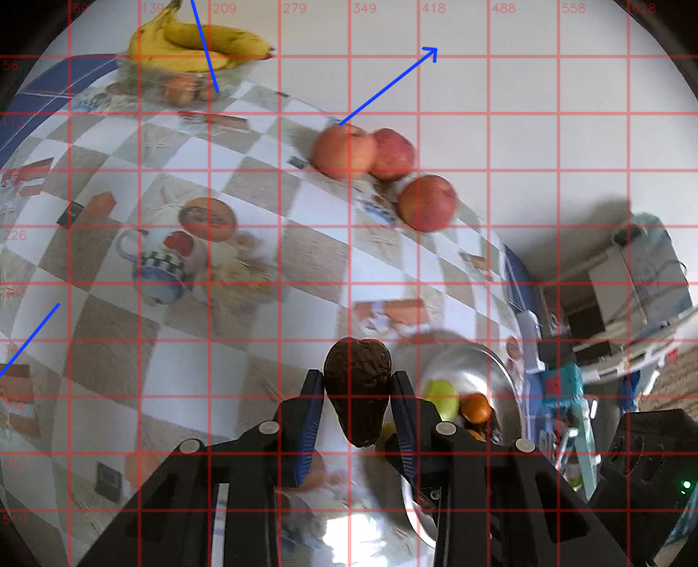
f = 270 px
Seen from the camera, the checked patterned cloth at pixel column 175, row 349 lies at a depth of 5.8 in.
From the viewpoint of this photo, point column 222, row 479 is 2.5 in away.
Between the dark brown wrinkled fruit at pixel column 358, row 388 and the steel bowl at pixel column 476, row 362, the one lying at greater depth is the steel bowl.
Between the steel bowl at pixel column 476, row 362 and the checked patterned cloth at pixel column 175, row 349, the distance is 11.8 in.
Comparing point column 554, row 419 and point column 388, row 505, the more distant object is point column 554, row 419.
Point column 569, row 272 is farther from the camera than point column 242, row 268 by 14.0 in.
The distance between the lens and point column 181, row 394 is 5.5 in.
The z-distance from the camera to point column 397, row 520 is 7.2 in.
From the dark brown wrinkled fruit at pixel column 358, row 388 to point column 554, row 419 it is 23.6 in.
